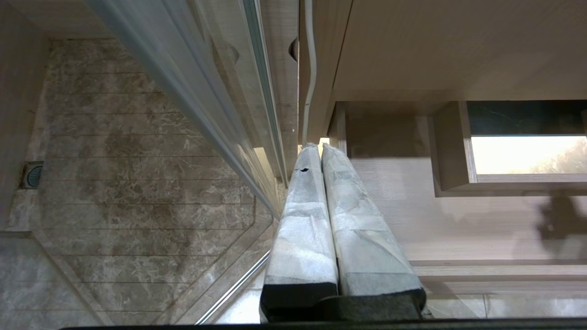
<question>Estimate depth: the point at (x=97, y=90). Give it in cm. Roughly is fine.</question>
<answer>around 99 cm</answer>
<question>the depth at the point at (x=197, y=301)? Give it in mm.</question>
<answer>around 826 mm</answer>
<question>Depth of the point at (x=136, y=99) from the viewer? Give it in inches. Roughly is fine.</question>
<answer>around 38 in</answer>
